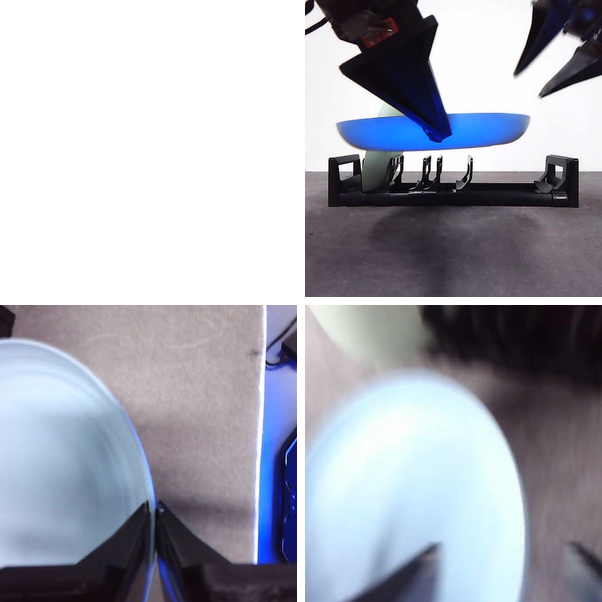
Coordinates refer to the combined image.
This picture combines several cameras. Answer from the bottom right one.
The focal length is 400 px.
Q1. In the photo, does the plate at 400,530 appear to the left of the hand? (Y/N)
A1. Y

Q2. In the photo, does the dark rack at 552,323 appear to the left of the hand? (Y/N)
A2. N

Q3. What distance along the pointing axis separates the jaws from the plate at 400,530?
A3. about 4.9 inches

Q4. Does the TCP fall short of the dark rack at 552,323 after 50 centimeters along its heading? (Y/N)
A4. N

